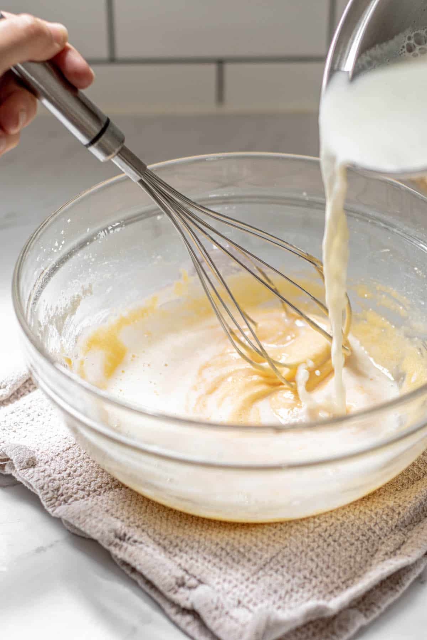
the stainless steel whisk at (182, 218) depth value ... 0.591 m.
